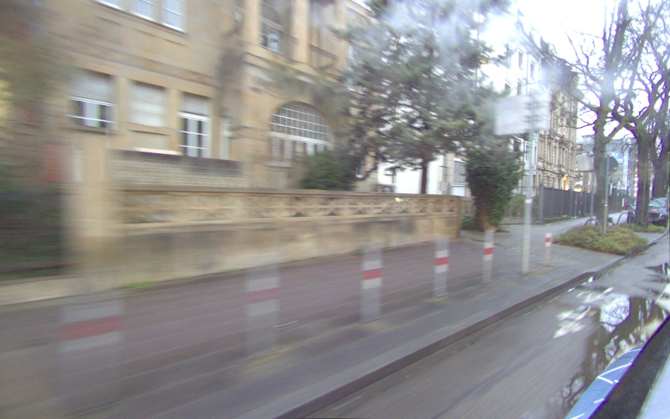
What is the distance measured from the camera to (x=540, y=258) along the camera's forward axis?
8.38m

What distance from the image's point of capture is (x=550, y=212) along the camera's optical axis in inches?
806

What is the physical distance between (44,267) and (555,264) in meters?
9.21

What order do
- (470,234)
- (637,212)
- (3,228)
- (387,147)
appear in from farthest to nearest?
(637,212)
(470,234)
(387,147)
(3,228)

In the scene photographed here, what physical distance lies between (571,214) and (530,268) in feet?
67.6

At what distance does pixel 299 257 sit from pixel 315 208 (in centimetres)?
103

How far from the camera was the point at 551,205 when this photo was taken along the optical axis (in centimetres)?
2046

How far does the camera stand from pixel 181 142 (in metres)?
12.2

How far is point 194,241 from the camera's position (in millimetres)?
5357

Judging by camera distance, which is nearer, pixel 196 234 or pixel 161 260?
pixel 161 260

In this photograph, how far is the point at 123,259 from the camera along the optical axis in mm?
4711

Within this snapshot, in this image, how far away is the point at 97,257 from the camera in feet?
14.6

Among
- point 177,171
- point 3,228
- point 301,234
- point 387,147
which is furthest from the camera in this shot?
point 387,147

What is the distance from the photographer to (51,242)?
176 inches

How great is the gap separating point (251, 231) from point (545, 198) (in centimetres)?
1889

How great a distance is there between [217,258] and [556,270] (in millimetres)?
6696

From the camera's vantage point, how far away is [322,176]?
1118 cm

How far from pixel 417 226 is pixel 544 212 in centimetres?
1327

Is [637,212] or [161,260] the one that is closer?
[161,260]

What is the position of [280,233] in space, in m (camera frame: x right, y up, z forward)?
(-0.94, -0.50, 6.53)

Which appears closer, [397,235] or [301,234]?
[301,234]

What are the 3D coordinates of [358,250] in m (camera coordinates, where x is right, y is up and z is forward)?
(0.65, -1.00, 8.11)

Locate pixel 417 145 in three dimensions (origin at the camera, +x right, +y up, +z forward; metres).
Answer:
(2.32, 1.52, 9.18)
